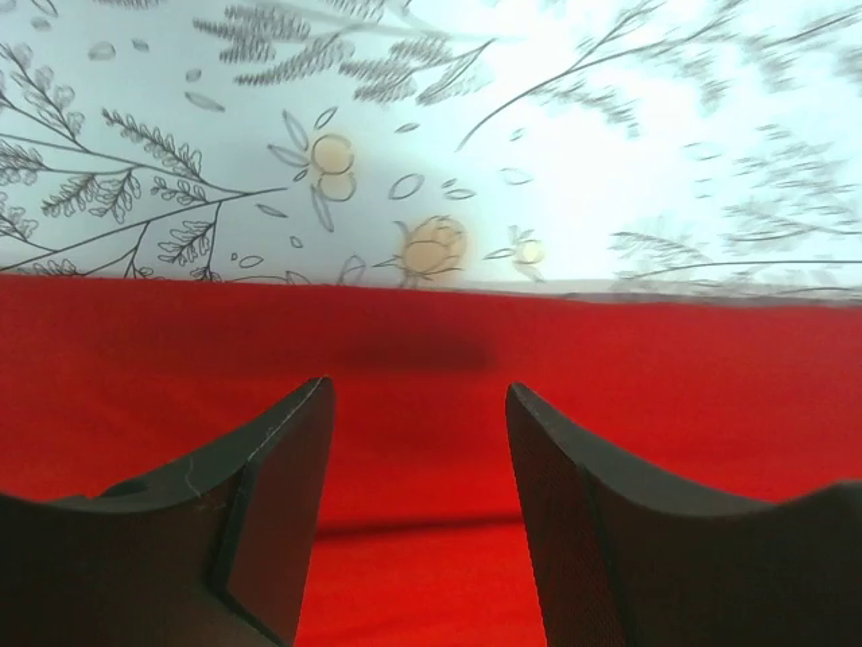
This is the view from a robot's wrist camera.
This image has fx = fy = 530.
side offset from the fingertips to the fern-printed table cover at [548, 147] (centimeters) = 3.6 right
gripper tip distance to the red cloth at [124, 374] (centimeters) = 8.5
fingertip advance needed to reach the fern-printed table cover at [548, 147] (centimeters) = 4.9
